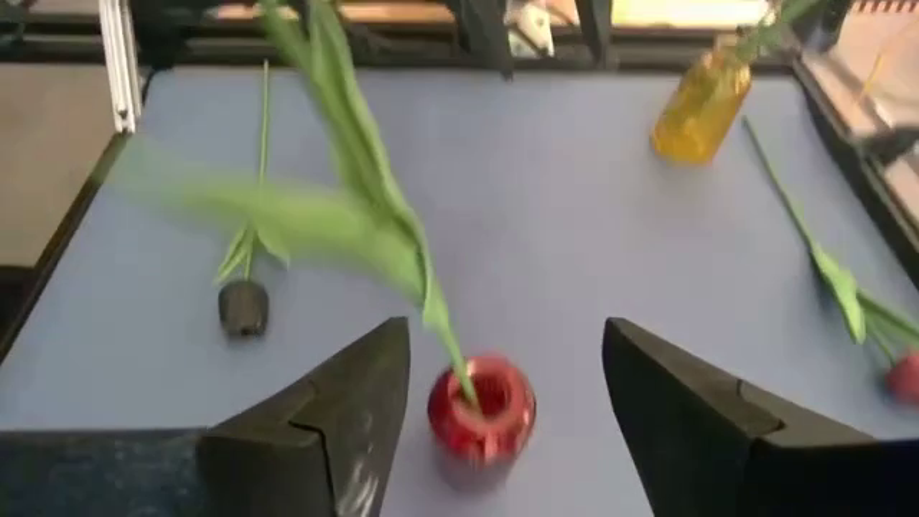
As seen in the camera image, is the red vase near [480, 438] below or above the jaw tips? below
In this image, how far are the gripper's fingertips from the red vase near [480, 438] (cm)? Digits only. 10.5
